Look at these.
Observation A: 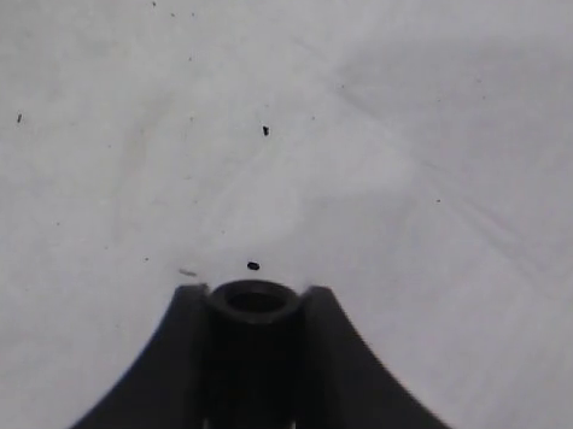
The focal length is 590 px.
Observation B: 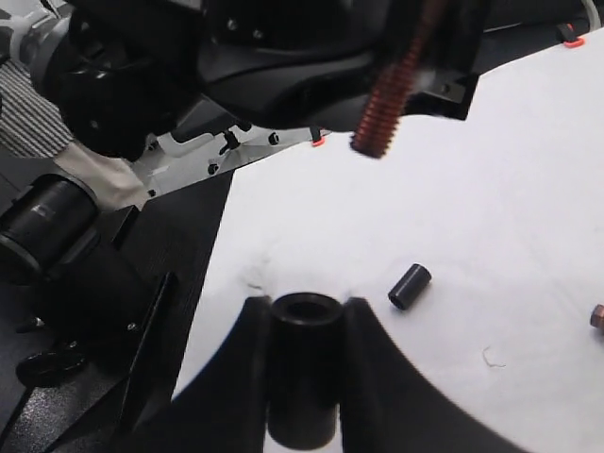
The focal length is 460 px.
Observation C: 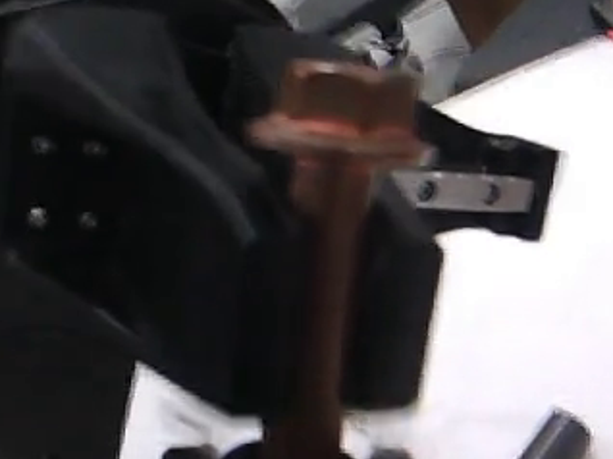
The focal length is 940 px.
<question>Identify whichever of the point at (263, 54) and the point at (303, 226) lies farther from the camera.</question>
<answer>The point at (263, 54).</answer>
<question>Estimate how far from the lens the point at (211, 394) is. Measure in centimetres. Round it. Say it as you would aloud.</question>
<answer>Eleven centimetres.</answer>
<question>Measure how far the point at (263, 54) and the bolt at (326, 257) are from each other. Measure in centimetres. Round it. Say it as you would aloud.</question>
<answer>Seven centimetres.</answer>
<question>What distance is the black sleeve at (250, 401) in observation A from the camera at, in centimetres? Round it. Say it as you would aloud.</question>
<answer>Eleven centimetres.</answer>
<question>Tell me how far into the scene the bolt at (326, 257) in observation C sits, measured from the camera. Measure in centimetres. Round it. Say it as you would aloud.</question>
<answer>Ten centimetres.</answer>
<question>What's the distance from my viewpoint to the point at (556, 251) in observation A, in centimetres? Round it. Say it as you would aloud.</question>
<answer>Twenty-five centimetres.</answer>
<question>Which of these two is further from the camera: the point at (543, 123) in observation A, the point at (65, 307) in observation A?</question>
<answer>The point at (543, 123) in observation A.</answer>
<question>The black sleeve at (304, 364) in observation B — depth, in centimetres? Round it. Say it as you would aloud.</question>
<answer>Ten centimetres.</answer>
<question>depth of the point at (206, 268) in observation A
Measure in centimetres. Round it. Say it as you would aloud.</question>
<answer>Twenty-two centimetres.</answer>
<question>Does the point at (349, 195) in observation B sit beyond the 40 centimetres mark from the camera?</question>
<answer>Yep.</answer>
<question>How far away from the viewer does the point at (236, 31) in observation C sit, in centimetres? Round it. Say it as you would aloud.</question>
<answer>Seventeen centimetres.</answer>
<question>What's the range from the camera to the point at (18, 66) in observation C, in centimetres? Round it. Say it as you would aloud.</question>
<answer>Fourteen centimetres.</answer>
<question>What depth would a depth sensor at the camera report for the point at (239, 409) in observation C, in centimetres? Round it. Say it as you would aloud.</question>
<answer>Eleven centimetres.</answer>
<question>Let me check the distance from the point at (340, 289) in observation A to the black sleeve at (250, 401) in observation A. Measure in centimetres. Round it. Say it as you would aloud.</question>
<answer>Thirteen centimetres.</answer>
